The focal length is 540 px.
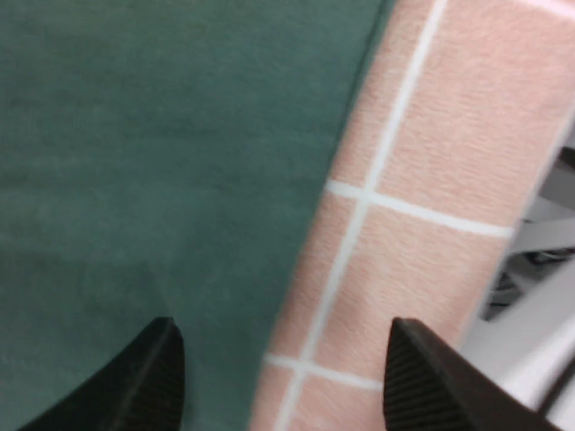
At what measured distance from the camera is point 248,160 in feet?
0.376

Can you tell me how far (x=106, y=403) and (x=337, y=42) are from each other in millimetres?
78

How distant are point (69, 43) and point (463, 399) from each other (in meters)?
0.093

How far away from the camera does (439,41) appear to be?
0.111 m

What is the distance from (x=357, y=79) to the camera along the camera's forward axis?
111 millimetres

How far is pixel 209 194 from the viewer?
0.117 meters

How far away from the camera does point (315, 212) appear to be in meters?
0.122

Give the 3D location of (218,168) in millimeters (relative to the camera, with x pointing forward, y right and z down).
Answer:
(115, -15, -10)

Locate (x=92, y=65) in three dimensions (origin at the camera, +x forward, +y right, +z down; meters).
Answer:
(0.104, -0.038, -0.029)

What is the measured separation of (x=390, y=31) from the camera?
0.109 meters

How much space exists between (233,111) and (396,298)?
2.41 inches

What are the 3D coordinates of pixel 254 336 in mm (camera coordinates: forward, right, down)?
(132, -8, 30)

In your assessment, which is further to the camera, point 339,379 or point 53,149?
point 339,379

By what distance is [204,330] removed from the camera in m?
0.129

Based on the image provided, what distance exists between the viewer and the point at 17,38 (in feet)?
0.331

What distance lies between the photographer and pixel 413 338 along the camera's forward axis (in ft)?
0.340

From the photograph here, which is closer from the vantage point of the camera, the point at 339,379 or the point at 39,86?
the point at 39,86

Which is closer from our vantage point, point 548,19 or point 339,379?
point 548,19

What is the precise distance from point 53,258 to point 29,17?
0.050 metres

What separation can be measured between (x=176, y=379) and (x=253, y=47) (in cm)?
6.7

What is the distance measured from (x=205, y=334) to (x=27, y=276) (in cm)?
4.2
